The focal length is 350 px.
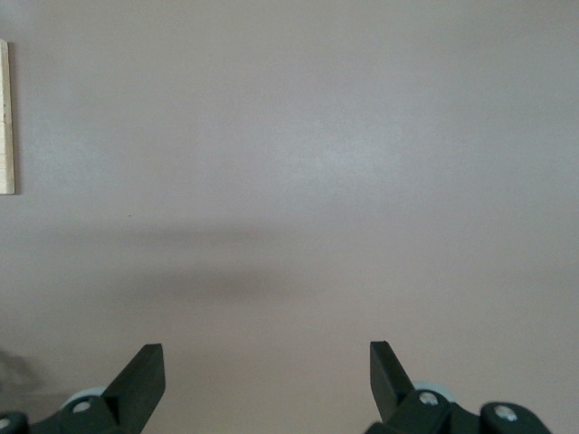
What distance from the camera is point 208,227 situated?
1.891 feet

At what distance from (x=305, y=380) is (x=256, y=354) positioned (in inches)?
3.80

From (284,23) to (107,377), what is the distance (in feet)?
2.157

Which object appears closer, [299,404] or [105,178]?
[105,178]

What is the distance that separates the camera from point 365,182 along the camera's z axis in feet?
1.887

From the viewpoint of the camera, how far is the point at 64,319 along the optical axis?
58.4cm

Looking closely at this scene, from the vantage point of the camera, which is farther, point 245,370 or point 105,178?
point 245,370

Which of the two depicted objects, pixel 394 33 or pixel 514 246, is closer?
pixel 394 33

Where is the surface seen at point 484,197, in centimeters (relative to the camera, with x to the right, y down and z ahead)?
(32.2, -3.5, 58.2)

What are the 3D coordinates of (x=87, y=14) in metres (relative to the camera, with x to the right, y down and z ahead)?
(-0.319, -0.319, 0.541)

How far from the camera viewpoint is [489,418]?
9.4 centimetres

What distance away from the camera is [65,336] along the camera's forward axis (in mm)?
587

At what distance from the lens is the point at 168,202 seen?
57.1cm

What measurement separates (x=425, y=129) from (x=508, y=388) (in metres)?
0.479

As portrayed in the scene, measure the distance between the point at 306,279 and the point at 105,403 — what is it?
0.491 m

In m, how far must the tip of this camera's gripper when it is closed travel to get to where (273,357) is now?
0.472

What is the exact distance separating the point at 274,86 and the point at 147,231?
1.029ft

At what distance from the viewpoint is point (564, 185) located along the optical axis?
0.582 m

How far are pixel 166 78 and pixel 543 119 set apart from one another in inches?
24.30

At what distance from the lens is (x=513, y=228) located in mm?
588

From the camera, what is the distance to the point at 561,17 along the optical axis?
1.822ft

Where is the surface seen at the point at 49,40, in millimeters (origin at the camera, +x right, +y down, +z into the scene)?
(-379, -279, 543)

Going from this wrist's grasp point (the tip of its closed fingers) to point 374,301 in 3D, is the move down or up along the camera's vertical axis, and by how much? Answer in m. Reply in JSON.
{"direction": "down", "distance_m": 0.082}

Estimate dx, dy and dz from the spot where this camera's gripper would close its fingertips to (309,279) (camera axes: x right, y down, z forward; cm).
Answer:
(4.1, 4.3, 42.5)

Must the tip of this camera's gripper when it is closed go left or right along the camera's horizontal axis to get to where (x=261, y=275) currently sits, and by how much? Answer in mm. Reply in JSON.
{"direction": "left", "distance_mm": 41}
